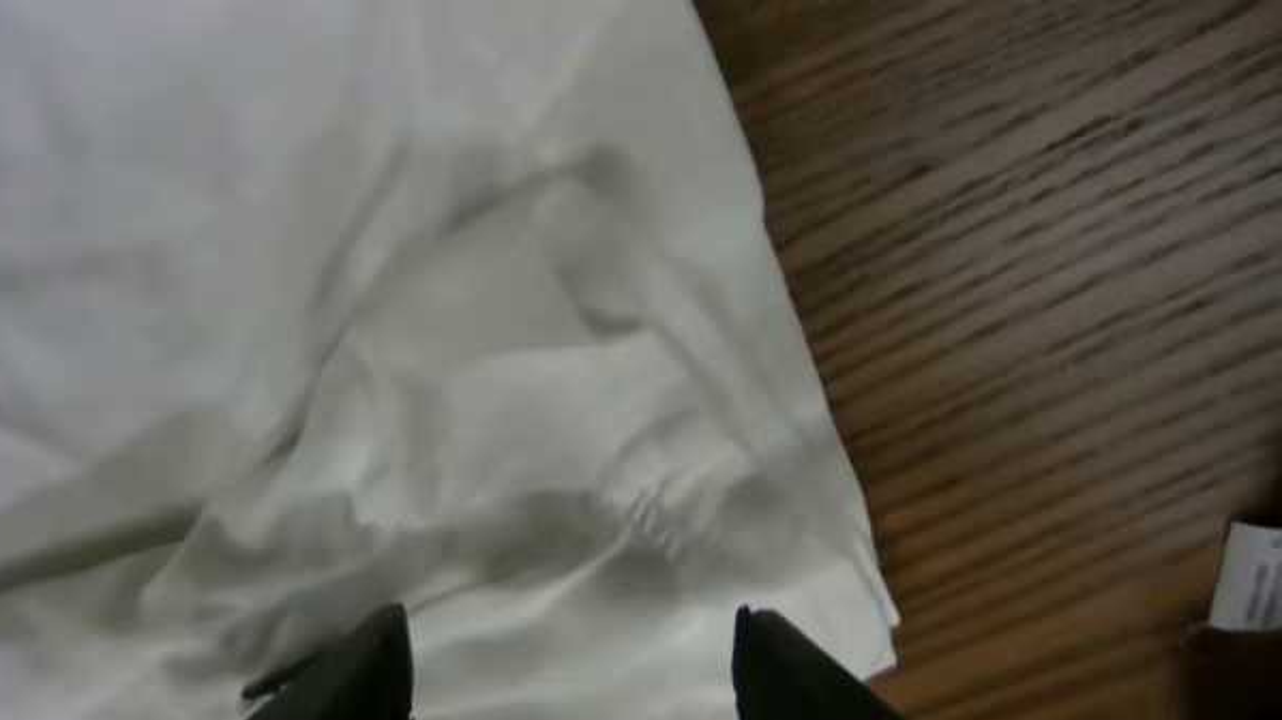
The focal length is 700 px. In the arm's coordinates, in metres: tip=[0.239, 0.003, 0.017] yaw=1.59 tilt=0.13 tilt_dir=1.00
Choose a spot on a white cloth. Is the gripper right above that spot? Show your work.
White cloth: at (350, 296)
Spot straight below the gripper: (572, 508)
Error right in the image ≈ -0.031 m
Error up in the image ≈ 0.039 m
Image right, in the arm's axes = (cos(yaw), sin(yaw)) = (cos(1.59), sin(1.59)) = (-0.019, 1.000)
Image up, in the arm's axes = (-sin(yaw), cos(yaw)) = (-1.000, -0.019)
Move = error right · image right + error up · image up = -0.031 · (-0.019, 1.000) + 0.039 · (-1.000, -0.019) = (-0.038, -0.032) m
New position = tip + move = (0.239, 0.003) + (-0.038, -0.032) = (0.201, -0.029) m
Length of the move = √((-0.038)² + (-0.032)²) = 0.050 m
Lined up (within 0.02 m)? 0.050 ≥ 0.02, so no
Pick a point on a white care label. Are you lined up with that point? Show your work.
White care label: at (1246, 609)
Spot straight below the gripper: (572, 508)
Error right in the image ≈ 0.144 m
Error up in the image ≈ -0.038 m
Image right, in the arm's axes = (cos(yaw), sin(yaw)) = (cos(1.59), sin(1.59)) = (-0.019, 1.000)
Image up, in the arm's axes = (-sin(yaw), cos(yaw)) = (-1.000, -0.019)
Move = error right · image right + error up · image up = 0.144 · (-0.019, 1.000) + (-0.038) · (-1.000, -0.019) = (0.035, 0.145) m
New position = tip + move = (0.239, 0.003) + (0.035, 0.145) = (0.274, 0.148) m
Length of the move = √(0.035² + 0.145²) = 0.149 m
Lined up (within 0.02 m)? 0.149 ≥ 0.02, so no
